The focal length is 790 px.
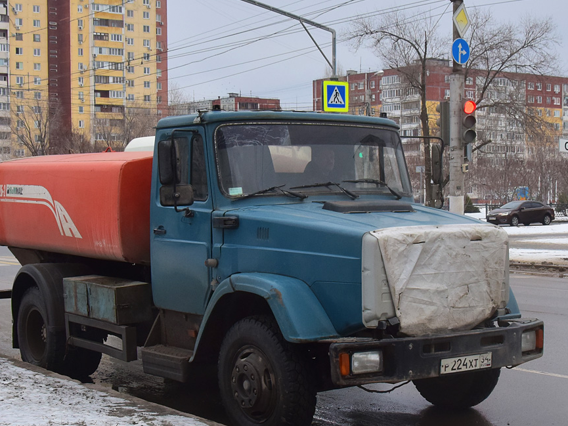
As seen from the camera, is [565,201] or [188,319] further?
[565,201]

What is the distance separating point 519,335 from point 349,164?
1.82m

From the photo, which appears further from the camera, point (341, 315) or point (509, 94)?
point (509, 94)

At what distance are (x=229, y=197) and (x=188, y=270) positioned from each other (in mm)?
711

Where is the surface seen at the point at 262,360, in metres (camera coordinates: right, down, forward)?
(-0.14, 0.98, 5.25)

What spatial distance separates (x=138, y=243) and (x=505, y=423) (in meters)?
3.29

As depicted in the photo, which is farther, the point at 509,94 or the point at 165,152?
the point at 509,94

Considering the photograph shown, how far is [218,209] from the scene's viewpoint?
5.85 meters

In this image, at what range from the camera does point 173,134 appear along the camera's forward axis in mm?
6214

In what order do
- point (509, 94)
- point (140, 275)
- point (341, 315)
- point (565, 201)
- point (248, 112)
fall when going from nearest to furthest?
point (341, 315)
point (248, 112)
point (140, 275)
point (509, 94)
point (565, 201)

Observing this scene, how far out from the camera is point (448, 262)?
16.8 feet

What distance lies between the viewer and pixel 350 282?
4934mm

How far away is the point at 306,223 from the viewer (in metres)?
5.24

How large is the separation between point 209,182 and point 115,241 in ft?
4.14

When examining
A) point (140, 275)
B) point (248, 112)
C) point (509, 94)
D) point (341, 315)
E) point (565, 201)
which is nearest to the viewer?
point (341, 315)

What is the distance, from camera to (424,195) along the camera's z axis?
54.6m

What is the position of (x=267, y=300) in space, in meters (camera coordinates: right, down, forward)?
(-0.11, 0.57, 5.14)

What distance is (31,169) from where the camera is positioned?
8100 mm

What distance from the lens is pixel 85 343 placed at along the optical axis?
23.6 ft

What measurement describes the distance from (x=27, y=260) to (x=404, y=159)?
459cm

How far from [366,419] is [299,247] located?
69.5 inches

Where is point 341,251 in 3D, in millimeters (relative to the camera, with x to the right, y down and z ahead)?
(368, 246, 4996)

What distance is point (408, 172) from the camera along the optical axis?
21.8 feet
